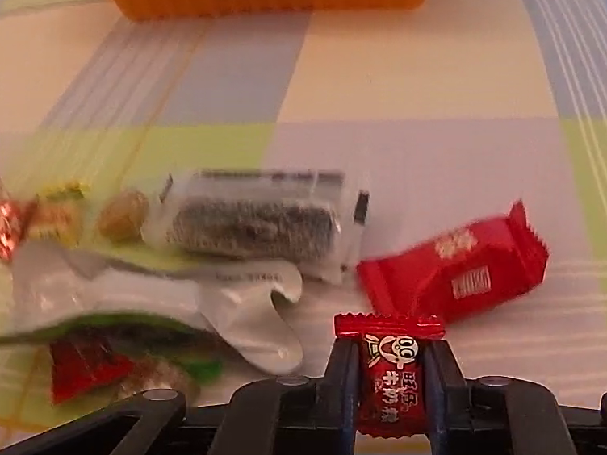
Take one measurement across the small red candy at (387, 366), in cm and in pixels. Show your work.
True size: about 2.6 cm
Edges: (383, 437), (390, 316)
Apparent size = sqrt((390 - 383)^2 + (437 - 316)^2) = 121 px
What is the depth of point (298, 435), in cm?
8.4
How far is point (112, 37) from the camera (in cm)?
37.8
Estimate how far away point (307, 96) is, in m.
0.32
